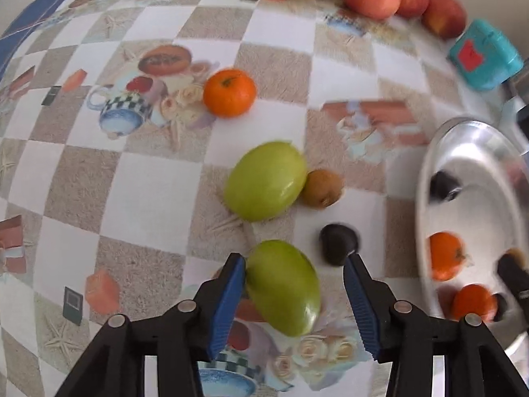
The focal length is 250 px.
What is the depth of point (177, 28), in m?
0.185
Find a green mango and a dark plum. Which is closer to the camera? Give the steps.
Green mango: pixel (286, 287), depth ≈ 11.5 cm
Dark plum: pixel (338, 244), depth ≈ 14.1 cm
Depths: 11.5 < 14.1
Answer: green mango
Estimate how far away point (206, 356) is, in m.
0.061
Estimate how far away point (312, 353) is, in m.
0.133
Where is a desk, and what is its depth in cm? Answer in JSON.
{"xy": [86, 168], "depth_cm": 13.6}
